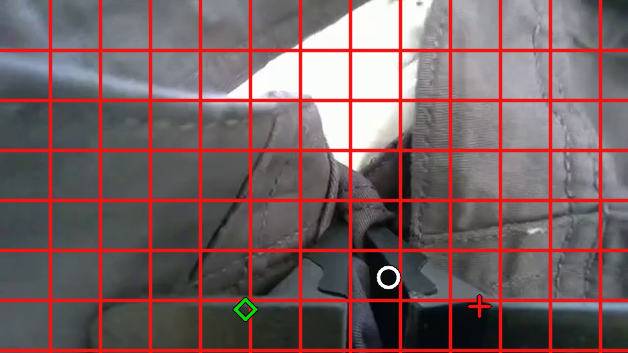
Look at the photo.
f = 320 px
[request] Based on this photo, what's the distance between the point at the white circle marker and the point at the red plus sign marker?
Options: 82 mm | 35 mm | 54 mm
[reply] 35 mm
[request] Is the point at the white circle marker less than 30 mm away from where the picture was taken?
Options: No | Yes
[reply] No
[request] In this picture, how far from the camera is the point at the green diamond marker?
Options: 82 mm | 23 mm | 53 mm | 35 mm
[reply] 35 mm
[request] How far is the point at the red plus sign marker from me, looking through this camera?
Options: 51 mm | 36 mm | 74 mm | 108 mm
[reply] 36 mm
